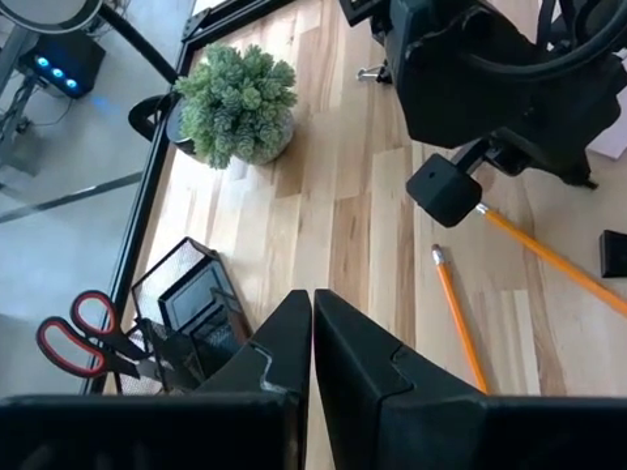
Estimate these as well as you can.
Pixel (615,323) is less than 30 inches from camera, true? yes
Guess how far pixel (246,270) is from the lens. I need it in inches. 19.4 inches
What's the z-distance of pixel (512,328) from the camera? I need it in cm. 33.4 centimeters
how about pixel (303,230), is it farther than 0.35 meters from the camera yes
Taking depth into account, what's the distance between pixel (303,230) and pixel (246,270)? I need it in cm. 8.5 centimeters
